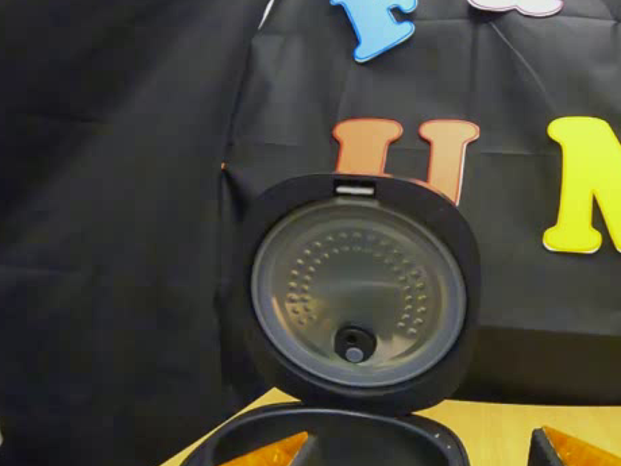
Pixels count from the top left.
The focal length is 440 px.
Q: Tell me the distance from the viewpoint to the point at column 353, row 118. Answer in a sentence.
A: I'd estimate 945 mm.
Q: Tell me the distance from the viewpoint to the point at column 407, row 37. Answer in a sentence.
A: I'd estimate 903 mm.
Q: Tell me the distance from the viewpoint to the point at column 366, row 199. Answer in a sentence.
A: I'd estimate 325 mm.
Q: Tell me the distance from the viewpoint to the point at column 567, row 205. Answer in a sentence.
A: I'd estimate 684 mm.
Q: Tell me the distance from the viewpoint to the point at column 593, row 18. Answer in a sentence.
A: I'd estimate 658 mm.
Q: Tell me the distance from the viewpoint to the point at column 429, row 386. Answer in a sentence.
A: I'd estimate 348 mm.
